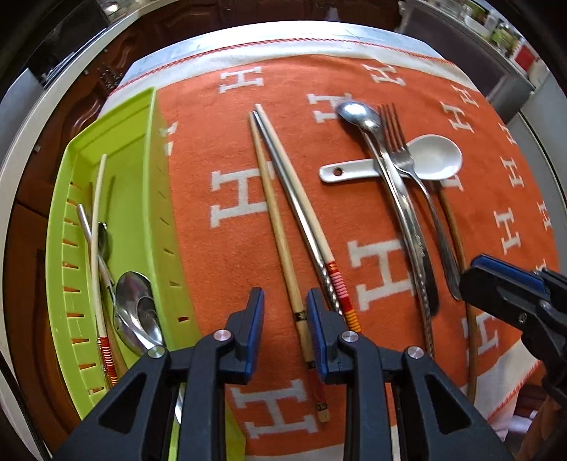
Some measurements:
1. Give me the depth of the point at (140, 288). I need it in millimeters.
It's about 119 mm away.
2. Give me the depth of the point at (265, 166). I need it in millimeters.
It's about 153 mm away.
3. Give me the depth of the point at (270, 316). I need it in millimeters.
It's about 127 mm away.
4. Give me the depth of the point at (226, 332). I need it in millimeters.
It's about 81 mm away.
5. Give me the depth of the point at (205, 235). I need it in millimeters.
It's about 141 mm away.
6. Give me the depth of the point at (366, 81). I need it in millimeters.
It's about 186 mm away.
